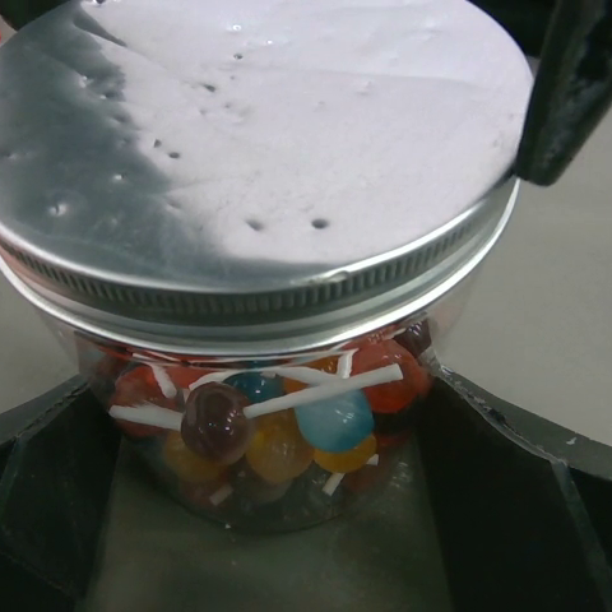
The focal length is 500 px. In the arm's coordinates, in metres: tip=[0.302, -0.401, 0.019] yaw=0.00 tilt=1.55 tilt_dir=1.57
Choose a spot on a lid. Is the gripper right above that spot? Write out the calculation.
Lid: at (223, 171)
Where the gripper would land: (268, 370)
Gap right in the image ≈ 0.002 m
Gap up in the image ≈ -0.028 m, after correcting for the viewing angle (in raw pixels, the point is above the landing spot)
Image right, in the arm's axes = (cos(yaw), sin(yaw)) = (cos(0.00), sin(0.00)) = (1.000, 0.000)
Image up, in the arm's axes = (-sin(yaw), cos(yaw)) = (0.000, 1.000)
Move = gap right × image right + gap up × image up = 0.002 × (1.000, 0.000) + (-0.028) × (0.000, 1.000) = (0.002, -0.028) m
Target = tip + move = (0.302, -0.401) + (0.002, -0.028) = (0.304, -0.429) m
Distance to move = √(0.002² + (-0.028)²) = 0.028 m
Lined up (within 0.02 m)? 0.028 ≥ 0.02, so no
